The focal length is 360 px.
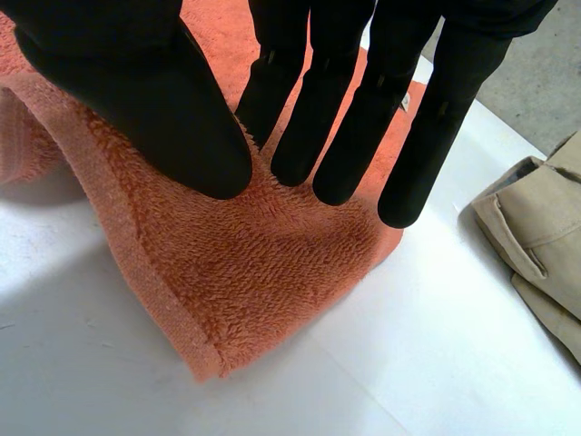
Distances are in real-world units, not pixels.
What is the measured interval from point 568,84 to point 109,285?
23.95 inches

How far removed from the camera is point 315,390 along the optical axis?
0.13 meters

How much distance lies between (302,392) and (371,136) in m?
0.09

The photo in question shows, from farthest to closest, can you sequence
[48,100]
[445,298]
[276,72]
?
[445,298], [276,72], [48,100]

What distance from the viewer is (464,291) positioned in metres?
0.20

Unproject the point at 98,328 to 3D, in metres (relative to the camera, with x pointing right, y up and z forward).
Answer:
(-0.056, -0.034, 0.106)

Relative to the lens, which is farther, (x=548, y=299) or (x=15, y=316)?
(x=548, y=299)

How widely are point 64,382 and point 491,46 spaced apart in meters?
0.14

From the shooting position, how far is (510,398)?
0.17 metres

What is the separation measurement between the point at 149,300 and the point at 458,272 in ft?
0.59

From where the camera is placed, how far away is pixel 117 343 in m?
0.11

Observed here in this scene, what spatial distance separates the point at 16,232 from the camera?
0.364 ft

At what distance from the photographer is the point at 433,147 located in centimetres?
11.4

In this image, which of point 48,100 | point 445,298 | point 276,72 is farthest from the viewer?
point 445,298

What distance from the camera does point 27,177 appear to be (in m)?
0.12

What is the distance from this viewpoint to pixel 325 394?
0.426 feet

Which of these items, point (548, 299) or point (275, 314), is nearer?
point (275, 314)

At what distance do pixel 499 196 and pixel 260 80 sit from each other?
0.16 metres

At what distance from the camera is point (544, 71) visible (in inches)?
19.26

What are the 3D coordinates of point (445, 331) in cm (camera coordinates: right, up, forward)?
(7.9, -5.8, 17.7)

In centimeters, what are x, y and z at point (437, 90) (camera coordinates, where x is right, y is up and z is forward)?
(4.7, 3.9, 11.1)

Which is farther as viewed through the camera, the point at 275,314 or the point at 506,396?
the point at 506,396

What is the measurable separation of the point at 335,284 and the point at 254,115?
0.237 feet
